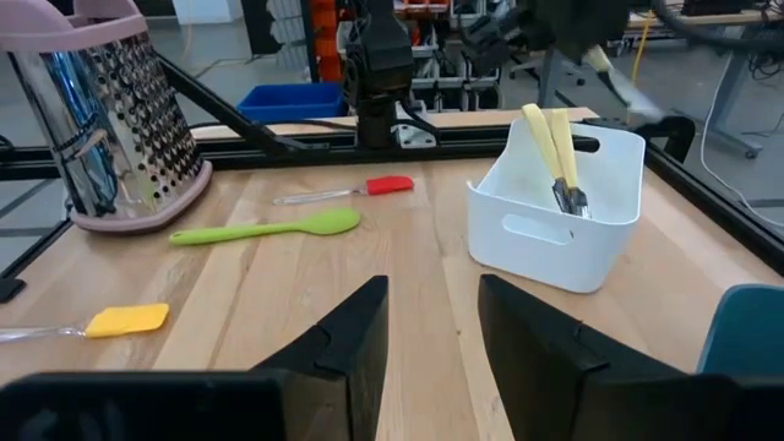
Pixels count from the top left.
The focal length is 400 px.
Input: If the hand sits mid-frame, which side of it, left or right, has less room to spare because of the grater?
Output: left
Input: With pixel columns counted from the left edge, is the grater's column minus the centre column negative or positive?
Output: negative
